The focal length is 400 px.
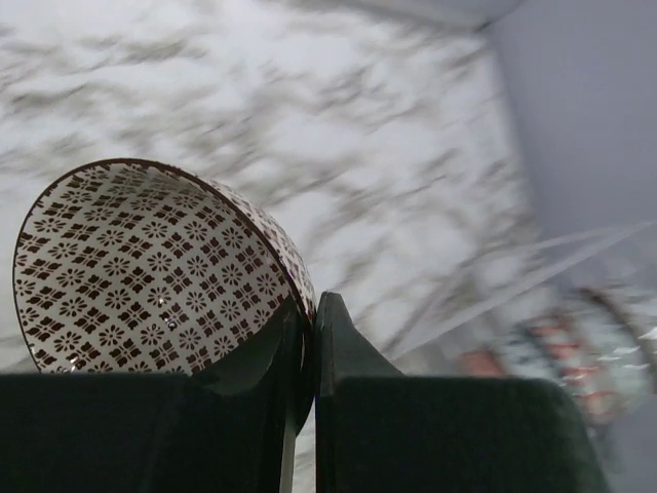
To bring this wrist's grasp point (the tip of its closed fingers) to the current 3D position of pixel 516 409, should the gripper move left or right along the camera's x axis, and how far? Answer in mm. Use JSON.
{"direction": "right", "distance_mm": 22}

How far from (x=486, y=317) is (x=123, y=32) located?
0.562 metres

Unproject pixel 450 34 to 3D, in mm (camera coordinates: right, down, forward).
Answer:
(195, -359, 659)

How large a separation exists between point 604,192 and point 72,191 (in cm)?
72.2

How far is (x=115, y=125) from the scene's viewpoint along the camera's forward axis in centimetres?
31.2

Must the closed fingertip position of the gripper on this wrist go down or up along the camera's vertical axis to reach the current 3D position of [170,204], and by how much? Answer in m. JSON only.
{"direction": "up", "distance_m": 0.037}

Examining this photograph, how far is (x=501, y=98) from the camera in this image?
28.46 inches

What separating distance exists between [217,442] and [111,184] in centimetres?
13.6

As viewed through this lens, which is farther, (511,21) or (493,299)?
(511,21)

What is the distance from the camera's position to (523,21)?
663 millimetres

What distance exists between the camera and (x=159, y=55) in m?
0.343

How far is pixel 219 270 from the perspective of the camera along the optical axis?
16.9 centimetres

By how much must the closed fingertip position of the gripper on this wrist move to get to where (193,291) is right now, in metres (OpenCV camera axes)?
(-0.052, -0.002, 0.022)

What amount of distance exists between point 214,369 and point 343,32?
1.682ft

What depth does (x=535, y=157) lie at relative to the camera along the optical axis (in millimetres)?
699

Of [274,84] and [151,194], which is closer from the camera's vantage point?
[151,194]

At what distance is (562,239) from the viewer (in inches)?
27.48

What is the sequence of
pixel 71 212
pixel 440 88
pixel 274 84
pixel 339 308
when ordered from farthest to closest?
pixel 440 88 → pixel 274 84 → pixel 71 212 → pixel 339 308

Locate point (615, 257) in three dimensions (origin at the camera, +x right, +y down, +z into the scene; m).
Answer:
(0.458, 0.009, 0.644)

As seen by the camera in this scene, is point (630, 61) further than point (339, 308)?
Yes

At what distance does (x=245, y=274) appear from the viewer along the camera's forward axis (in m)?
0.166

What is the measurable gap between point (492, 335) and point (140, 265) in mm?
557

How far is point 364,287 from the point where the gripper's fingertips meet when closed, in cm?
31.1

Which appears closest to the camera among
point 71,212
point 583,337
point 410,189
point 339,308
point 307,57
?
point 339,308

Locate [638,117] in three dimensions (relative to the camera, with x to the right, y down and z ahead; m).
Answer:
(0.446, -0.196, 0.580)

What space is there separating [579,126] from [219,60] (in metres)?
0.565

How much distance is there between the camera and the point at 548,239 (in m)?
0.714
